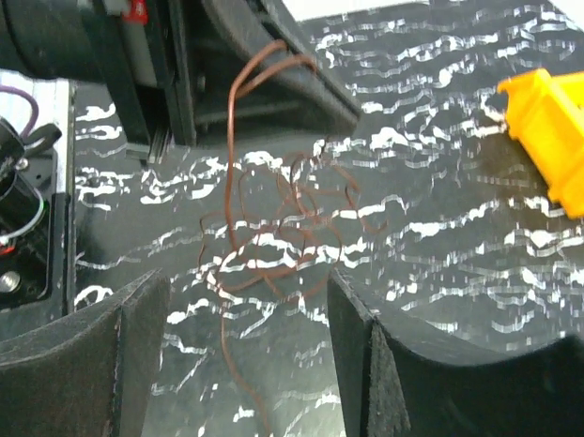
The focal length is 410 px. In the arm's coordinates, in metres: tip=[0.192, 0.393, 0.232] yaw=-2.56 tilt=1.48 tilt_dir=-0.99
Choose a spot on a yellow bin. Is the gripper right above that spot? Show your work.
Yellow bin: pixel (566, 108)
Where the gripper would land: (265, 403)
Offset right in the image ~ 0.290 m
Offset up in the image ~ 0.235 m
Image right, in the arm's axes = (cos(yaw), sin(yaw)) = (cos(-2.56), sin(-2.56)) = (-0.836, -0.549)
Image up, in the arm's axes = (-sin(yaw), cos(yaw)) = (0.549, -0.836)
Move = offset right * image right + offset up * image up = 0.290 * (-0.836, -0.549) + 0.235 * (0.549, -0.836) = (-0.113, -0.356) m
New position = tip + move = (0.192, 0.393) + (-0.113, -0.356) = (0.079, 0.037) m
Length of the move = sqrt((-0.113)**2 + (-0.356)**2) = 0.374 m
Lined up (within 0.02 m)? 0.374 >= 0.02, so no
